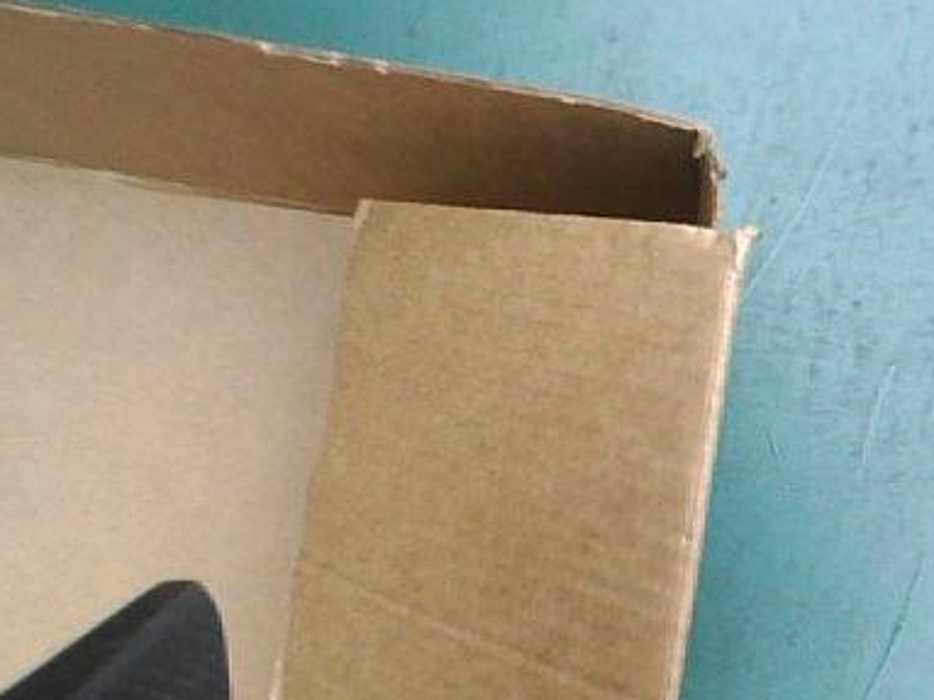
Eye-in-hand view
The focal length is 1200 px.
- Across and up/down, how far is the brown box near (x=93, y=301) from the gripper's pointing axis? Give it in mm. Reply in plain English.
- To center the brown box near (x=93, y=301) on the tool axis, the gripper moves 139 millimetres left and 31 millimetres down.
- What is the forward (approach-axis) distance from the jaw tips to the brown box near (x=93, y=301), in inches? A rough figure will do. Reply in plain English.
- Only counting the approach direction, the brown box near (x=93, y=301) is forward of the fingertip plane by 8 inches.
